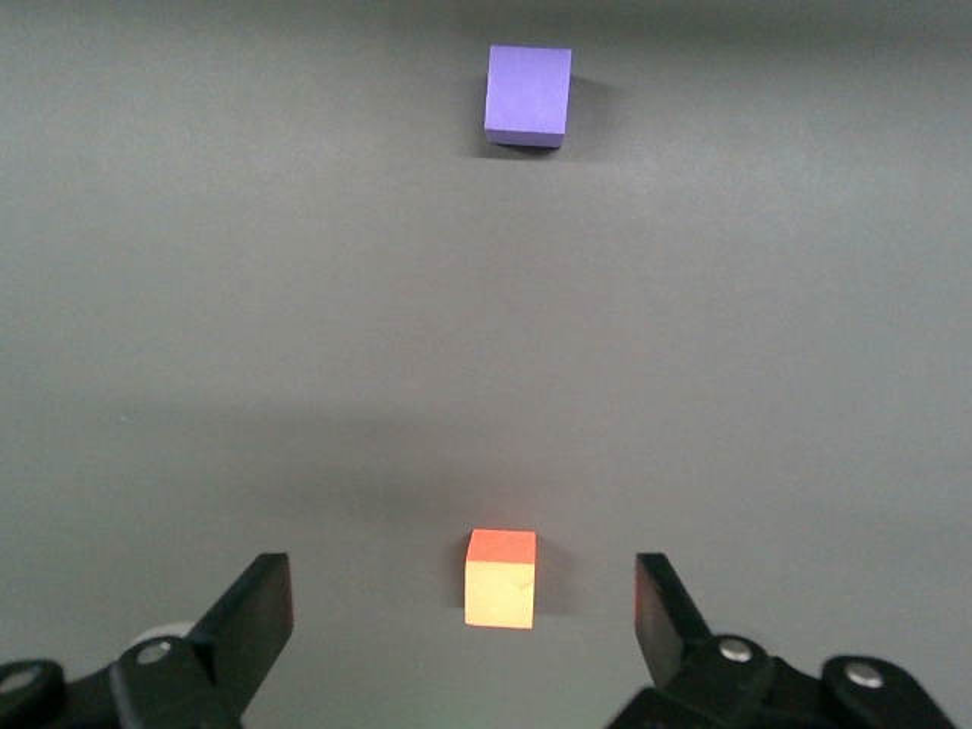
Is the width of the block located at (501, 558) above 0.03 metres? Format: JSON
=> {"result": true}
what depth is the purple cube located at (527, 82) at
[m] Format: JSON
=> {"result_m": 0.442}
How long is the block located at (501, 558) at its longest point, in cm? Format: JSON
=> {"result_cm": 8.3}
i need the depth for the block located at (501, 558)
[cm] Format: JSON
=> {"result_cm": 51.6}
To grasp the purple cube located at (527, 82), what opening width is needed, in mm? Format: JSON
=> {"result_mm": 61}
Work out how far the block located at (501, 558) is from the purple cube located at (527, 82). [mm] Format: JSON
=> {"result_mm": 390}
